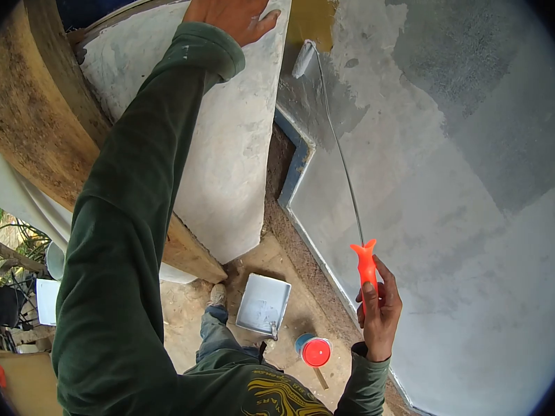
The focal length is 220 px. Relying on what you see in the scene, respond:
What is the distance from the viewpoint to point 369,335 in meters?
0.271

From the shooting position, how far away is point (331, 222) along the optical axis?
0.706 m

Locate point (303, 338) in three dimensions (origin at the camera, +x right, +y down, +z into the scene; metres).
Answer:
(0.168, 0.830, 1.174)

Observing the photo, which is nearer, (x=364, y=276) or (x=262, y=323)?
(x=364, y=276)

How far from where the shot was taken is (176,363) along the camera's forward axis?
101.3 centimetres

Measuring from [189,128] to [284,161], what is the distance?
614mm

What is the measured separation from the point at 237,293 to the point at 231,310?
115 millimetres

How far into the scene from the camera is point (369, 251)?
1.071ft

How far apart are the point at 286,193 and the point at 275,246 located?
0.581 metres

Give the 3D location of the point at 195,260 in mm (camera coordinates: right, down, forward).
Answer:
(-256, 163, 623)

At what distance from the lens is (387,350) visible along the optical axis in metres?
0.257

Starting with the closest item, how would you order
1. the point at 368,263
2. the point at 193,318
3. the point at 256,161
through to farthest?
1. the point at 368,263
2. the point at 256,161
3. the point at 193,318

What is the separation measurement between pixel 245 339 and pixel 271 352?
0.598 feet

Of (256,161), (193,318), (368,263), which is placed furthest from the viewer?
(193,318)

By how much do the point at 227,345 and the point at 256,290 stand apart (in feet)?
2.089

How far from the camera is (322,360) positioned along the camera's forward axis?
3.178ft

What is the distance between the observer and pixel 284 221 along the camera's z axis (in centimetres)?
112.4

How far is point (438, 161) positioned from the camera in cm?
28.9

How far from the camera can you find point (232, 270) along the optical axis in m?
1.311

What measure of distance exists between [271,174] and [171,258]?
620 mm

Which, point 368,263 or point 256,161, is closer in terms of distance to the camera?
point 368,263

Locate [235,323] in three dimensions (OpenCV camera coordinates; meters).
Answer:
(-0.252, 0.695, 1.141)
